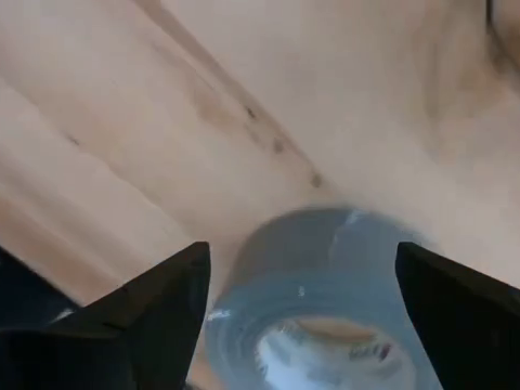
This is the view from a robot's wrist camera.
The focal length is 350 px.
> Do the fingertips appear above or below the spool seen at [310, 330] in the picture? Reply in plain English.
In the picture, the fingertips are above the spool seen at [310, 330].
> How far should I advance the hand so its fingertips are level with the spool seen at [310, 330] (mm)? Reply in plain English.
The gripper's remaining advance to be level with the spool seen at [310, 330] is 66 mm.
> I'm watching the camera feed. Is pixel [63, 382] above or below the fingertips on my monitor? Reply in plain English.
In the image, pixel [63, 382] is below the fingertips.
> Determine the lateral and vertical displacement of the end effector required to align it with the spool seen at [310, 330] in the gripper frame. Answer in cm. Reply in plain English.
To center the spool seen at [310, 330] on the tool axis, the gripper moves 1.1 cm to the right and 8.9 cm down.
